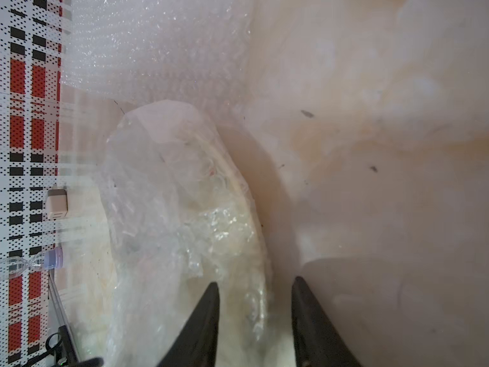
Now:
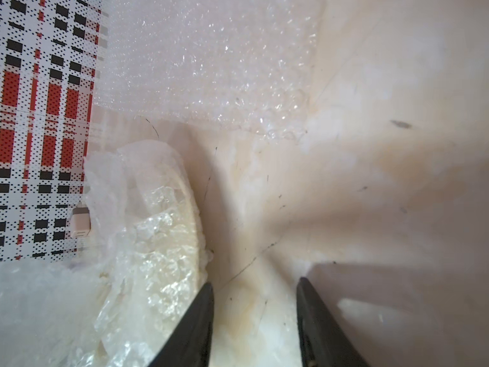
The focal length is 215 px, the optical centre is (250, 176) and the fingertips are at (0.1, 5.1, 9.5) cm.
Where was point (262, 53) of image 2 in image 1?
[209, 44]
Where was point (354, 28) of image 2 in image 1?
[278, 29]
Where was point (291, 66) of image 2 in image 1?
[232, 57]
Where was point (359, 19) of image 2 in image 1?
[282, 21]
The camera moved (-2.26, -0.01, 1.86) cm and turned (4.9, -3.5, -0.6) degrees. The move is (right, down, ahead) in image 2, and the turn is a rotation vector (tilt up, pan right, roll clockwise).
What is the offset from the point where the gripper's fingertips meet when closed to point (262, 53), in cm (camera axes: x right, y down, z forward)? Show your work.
Same point in image 1: (209, 44)
Lens distortion: small
Corrected for the turn = (209, 44) rotated by (-4.9, 3.5, 0.6) degrees = (225, 69)
Parallax in x = 225 − 262 = -37 px
Pixels from centre = 225 − 250 = -25 px
Depth = (focal length × move right − pixels from centre × move ahead) / parallax = (215 × (-2.26) − (-25) × 1.86) / (-37) = (-485.9 − (-46.5)) / (-37) = -439.4 / (-37) = 11.9 cm
Right of the camera ≈ 0.7 cm
Down from the camera ≈ -6.3 cm
Offset = (right, down, depth) − fingertips = (0.7, -6.3, 11.9) − (0.1, 5.1, 9.5) = (0.6, -11.4, 2.4) cm
Would the fingertips close on that exact spot? no
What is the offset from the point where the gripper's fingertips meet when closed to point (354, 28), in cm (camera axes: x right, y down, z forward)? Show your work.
Same point in image 1: (278, 29)
Lens distortion: small
Corrected for the turn = (278, 29) rotated by (-4.9, 3.5, 0.6) degrees = (291, 54)
Parallax in x = 291 − 354 = -63 px
Pixels from centre = 291 − 250 = 41 px
Depth = (focal length × move right − pixels from centre × move ahead) / parallax = (215 × (-2.26) − 41 × 1.86) / (-63) = (-485.9 − 76.26) / (-63) = -562.16 / (-63) = 8.9 cm
Right of the camera ≈ 4.4 cm
Down from the camera ≈ -5.7 cm
Offset = (right, down, depth) − fingertips = (4.4, -5.7, 8.9) − (0.1, 5.1, 9.5) = (4.3, -10.8, -0.6) cm
Would the fingertips close on that exact spot? no
